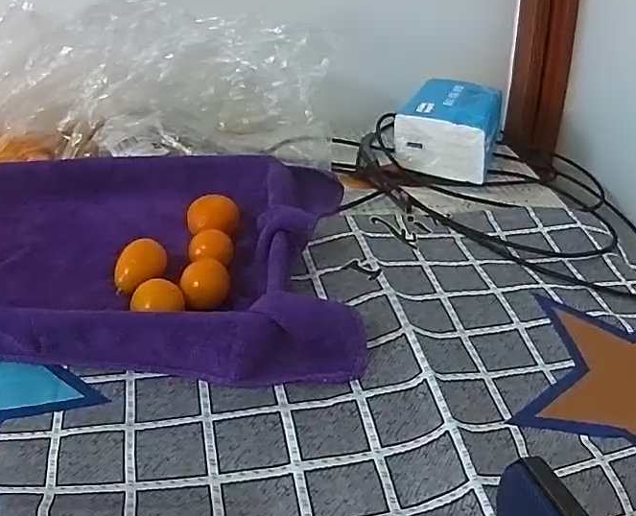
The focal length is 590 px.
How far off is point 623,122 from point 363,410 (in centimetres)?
44.6

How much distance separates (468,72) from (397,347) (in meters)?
0.451

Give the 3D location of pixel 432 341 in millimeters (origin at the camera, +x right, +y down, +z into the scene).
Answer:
(71, 51, 358)

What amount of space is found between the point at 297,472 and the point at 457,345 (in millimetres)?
134

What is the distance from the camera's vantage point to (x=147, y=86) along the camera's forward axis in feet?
1.781

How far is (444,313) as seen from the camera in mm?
388

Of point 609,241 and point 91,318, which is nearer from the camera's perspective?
point 91,318

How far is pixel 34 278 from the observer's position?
39.3cm

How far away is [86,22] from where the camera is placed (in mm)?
529

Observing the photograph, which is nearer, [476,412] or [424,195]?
[476,412]

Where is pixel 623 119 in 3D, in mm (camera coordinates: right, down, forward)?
(326, -148, 556)

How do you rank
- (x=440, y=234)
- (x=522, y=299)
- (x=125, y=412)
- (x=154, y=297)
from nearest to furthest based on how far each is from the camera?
1. (x=125, y=412)
2. (x=154, y=297)
3. (x=522, y=299)
4. (x=440, y=234)

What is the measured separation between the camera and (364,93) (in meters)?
0.668

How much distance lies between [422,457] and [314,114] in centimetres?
37.9

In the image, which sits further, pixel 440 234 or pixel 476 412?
pixel 440 234

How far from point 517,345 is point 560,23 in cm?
43.8

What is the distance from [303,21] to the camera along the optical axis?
608mm

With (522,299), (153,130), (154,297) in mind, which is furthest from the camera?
(153,130)

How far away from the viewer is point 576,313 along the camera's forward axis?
1.283 ft

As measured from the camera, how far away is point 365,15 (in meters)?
0.619

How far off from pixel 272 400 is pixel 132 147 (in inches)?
11.67

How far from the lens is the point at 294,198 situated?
0.463 m

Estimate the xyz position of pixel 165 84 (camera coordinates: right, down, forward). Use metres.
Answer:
(-0.144, -0.169, 0.543)
